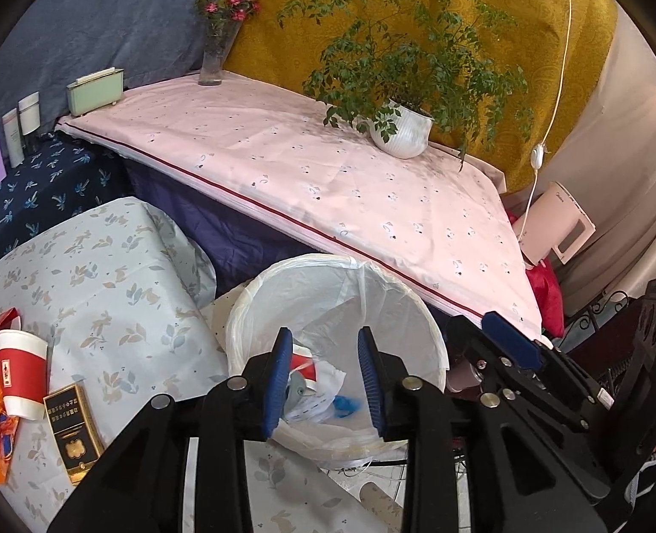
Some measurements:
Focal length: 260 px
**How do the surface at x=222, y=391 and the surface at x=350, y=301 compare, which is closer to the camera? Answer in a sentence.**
Depth-wise, of the surface at x=222, y=391 and the surface at x=350, y=301, the nearer is the surface at x=222, y=391.

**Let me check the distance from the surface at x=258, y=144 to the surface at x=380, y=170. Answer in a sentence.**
Measured in 3D, the distance from the surface at x=258, y=144 to the surface at x=380, y=170 is 25.9 cm.

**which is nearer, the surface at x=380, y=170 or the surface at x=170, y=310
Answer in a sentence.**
Measured from the camera, the closer of the surface at x=380, y=170 and the surface at x=170, y=310 is the surface at x=170, y=310.

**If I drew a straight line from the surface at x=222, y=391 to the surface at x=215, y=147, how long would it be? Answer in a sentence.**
The surface at x=222, y=391 and the surface at x=215, y=147 sit about 43.5 cm from each other.

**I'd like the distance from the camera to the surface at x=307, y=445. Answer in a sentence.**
The camera is separated from the surface at x=307, y=445 by 17.9 cm.

